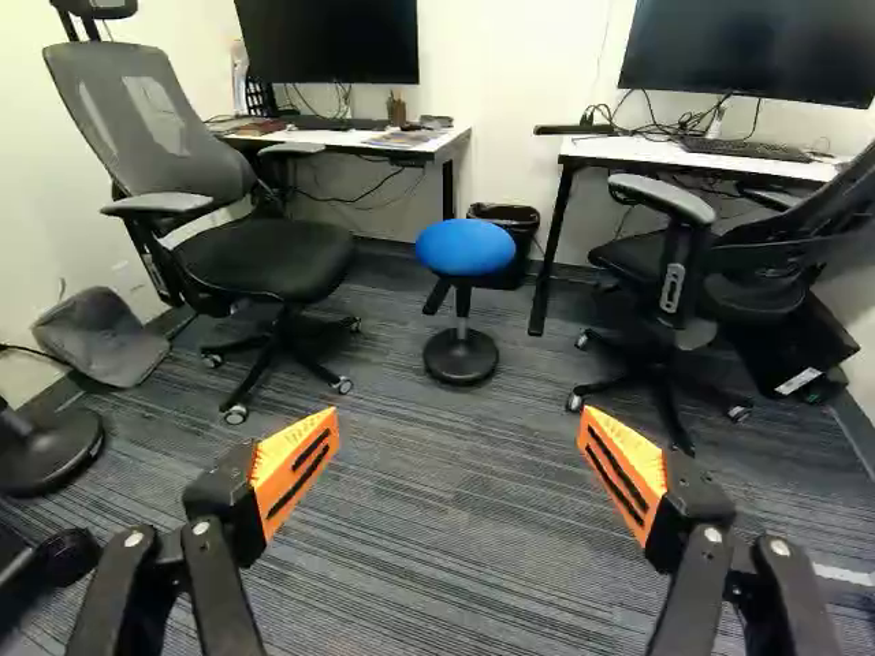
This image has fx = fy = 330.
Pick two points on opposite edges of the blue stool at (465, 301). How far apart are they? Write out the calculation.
Real span ≈ 60.4 cm
Edge pixels: (465, 219), (465, 384)
Span in the image = 384 - 219 = 165 px
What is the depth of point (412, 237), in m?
2.101
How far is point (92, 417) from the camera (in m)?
1.095
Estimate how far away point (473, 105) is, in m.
1.576
